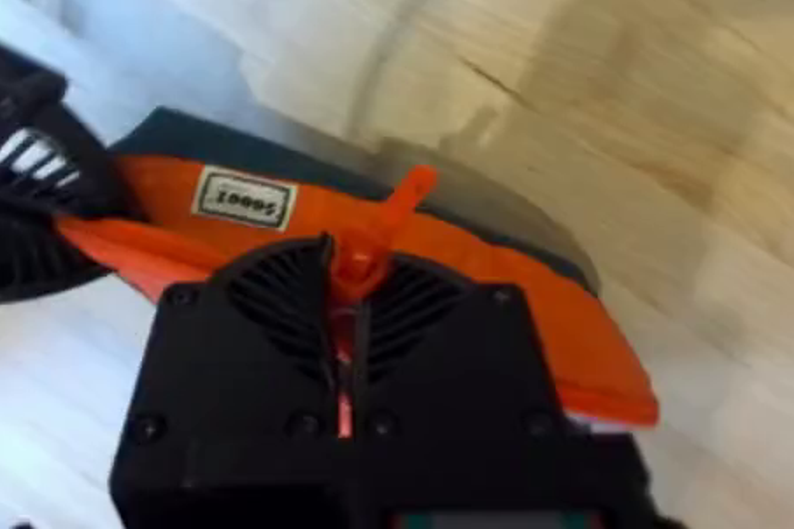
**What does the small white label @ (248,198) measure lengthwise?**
4.0 centimetres

